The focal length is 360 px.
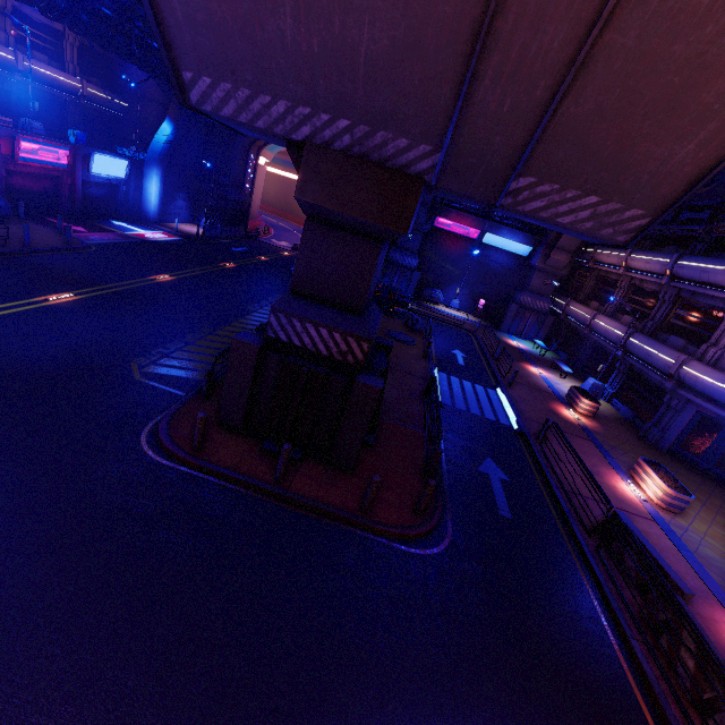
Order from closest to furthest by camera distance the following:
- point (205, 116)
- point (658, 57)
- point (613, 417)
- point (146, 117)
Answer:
point (658, 57) → point (205, 116) → point (613, 417) → point (146, 117)

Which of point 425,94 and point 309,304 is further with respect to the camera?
point 309,304

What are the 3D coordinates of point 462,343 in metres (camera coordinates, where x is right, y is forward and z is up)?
(7.39, 26.73, 1.38)

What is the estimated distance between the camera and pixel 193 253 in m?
27.3

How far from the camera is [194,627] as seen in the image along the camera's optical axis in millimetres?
5824

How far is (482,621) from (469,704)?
1583 millimetres

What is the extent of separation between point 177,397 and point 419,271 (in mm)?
28462

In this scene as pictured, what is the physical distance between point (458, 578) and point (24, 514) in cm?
871

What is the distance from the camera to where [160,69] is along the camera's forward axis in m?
21.9

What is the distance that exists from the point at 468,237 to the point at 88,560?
36183mm

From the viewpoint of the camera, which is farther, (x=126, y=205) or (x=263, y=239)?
(x=263, y=239)

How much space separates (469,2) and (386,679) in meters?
10.3

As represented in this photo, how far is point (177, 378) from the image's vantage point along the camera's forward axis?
39.0ft

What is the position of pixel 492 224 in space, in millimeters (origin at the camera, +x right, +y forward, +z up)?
(12020, 33594, 12755)

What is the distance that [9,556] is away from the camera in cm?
595

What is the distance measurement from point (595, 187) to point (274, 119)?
256 inches

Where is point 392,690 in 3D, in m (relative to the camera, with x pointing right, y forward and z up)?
(0.48, 5.84, -5.29)

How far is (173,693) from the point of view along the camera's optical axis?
504cm

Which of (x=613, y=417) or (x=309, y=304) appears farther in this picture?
(x=613, y=417)

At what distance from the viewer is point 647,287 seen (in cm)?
2372

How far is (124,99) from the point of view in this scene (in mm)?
32969

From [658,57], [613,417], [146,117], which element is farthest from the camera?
[146,117]

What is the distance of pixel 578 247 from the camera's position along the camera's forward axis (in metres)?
31.1
